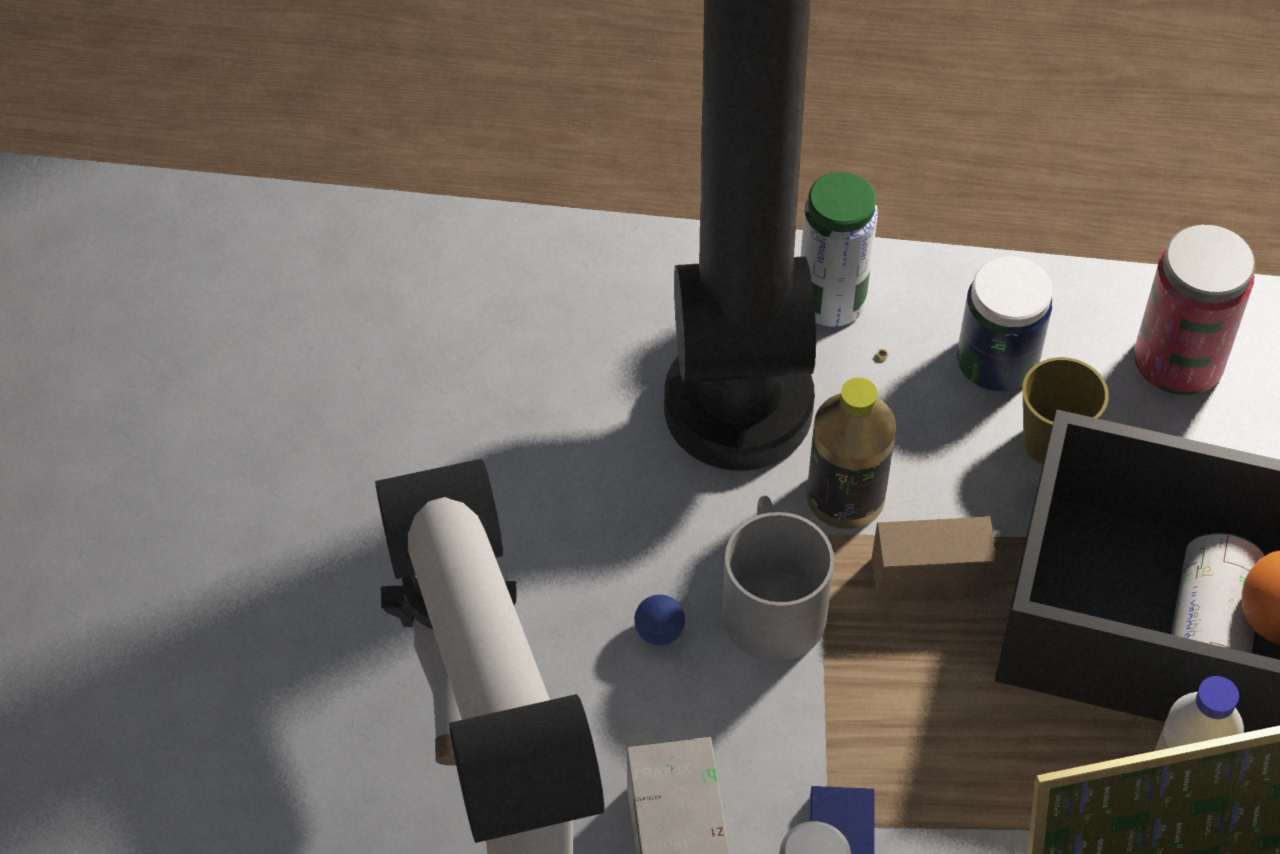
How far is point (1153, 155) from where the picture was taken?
339.2 cm

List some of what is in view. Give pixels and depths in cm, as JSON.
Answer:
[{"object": "ball", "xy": [659, 619], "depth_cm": 204.5}]

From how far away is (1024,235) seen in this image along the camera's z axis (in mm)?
3313

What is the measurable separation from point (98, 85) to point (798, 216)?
1.003 m

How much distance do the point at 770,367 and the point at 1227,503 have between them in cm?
40.5

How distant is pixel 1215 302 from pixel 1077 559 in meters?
0.249

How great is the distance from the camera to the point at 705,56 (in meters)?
1.842

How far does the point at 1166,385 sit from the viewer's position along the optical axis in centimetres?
220.8

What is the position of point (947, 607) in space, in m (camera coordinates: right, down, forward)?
(0.262, 0.154, 2.097)

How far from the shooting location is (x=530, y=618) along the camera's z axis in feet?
6.861

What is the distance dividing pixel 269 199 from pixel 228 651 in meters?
0.489

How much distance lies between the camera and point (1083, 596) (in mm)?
2100

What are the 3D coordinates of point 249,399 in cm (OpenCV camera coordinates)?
(-35.1, -2.5, 221.7)

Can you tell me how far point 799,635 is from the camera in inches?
80.26

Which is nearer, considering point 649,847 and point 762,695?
point 649,847

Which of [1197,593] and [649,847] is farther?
[1197,593]

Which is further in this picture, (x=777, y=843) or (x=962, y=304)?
(x=962, y=304)

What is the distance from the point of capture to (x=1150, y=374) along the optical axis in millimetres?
2212
